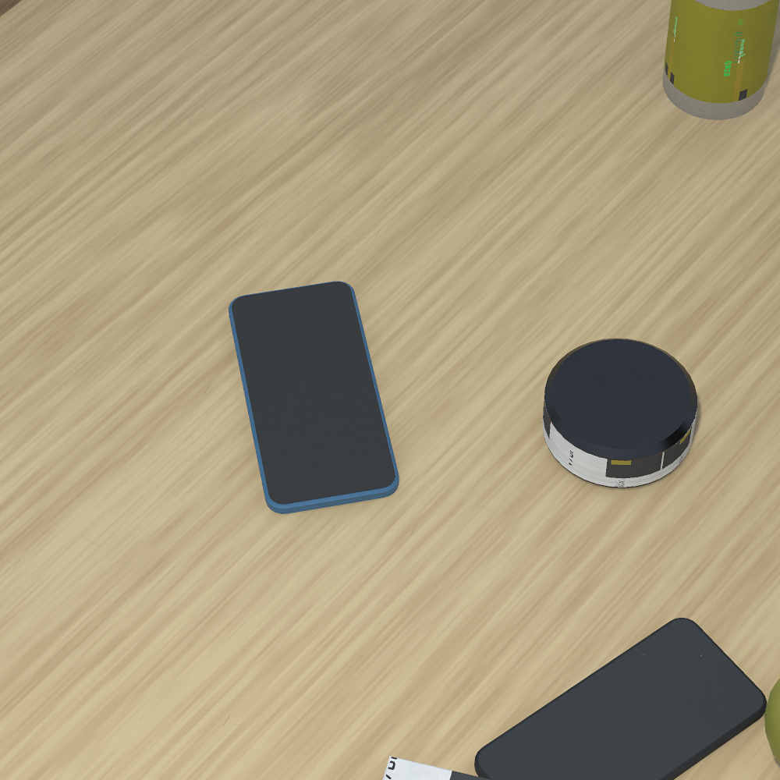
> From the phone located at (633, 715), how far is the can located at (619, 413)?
0.2 metres
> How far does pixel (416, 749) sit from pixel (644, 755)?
0.1 metres
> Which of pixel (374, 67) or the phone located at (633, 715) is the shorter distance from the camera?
the phone located at (633, 715)
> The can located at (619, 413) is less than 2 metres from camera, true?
yes
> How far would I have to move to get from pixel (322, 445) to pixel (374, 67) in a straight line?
0.3 metres
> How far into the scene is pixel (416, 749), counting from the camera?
1.2 metres
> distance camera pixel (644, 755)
1.2 metres
